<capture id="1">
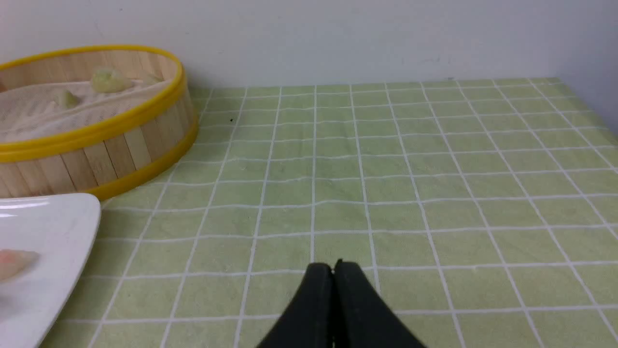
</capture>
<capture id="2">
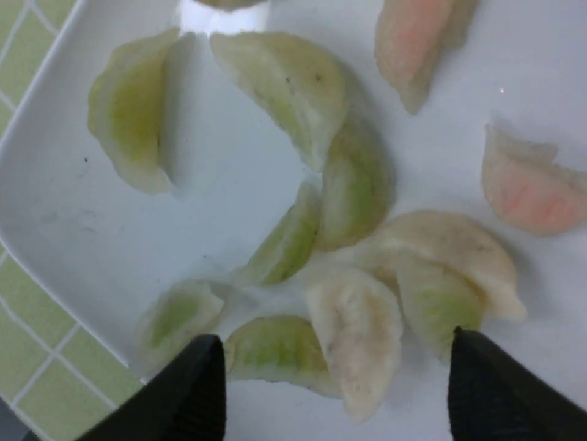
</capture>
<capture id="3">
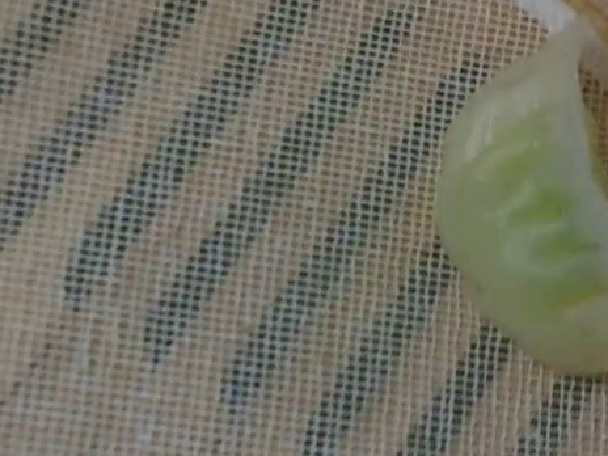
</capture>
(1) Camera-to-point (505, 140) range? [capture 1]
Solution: 18.0 inches
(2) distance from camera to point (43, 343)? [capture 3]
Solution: 6.2 inches
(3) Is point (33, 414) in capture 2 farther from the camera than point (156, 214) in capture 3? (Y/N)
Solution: Y
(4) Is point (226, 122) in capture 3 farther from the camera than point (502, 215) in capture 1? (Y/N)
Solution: N
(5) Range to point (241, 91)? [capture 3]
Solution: 6.7 inches
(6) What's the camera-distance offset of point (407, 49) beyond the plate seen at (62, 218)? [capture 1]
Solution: 7.9 inches
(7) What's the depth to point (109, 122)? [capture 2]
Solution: 8.5 inches
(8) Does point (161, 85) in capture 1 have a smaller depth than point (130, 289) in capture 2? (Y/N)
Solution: N
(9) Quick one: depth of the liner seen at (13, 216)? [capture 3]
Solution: 6.4 inches
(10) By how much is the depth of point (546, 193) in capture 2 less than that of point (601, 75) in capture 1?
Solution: 15.4 inches
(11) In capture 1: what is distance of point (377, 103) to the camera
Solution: 21.4 inches
